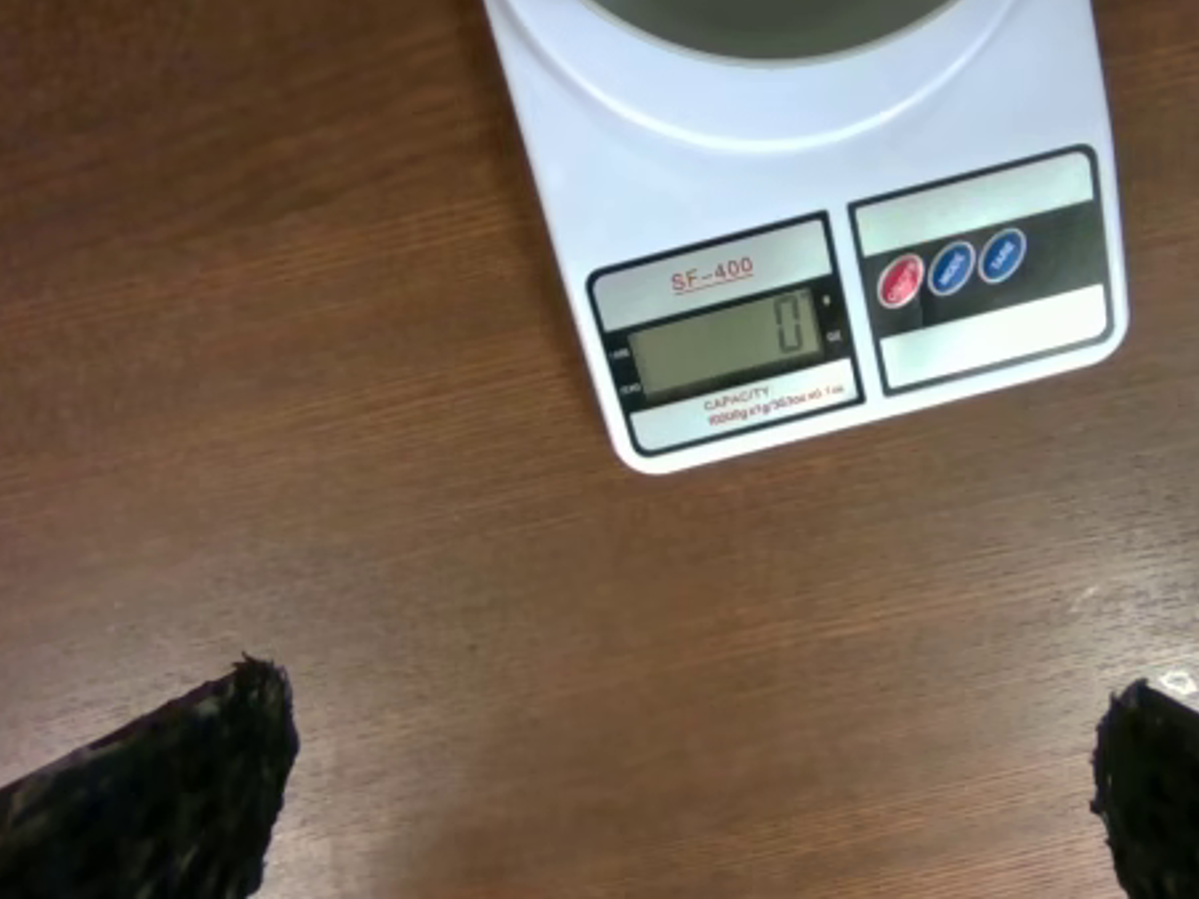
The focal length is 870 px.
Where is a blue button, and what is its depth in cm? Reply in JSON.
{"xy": [1008, 246], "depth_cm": 23.8}
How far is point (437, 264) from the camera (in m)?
0.256
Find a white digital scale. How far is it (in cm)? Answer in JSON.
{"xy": [812, 105], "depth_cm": 21.6}
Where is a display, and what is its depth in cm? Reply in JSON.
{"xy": [743, 339], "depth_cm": 24.3}
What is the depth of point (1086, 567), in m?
0.277
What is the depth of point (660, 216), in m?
0.232
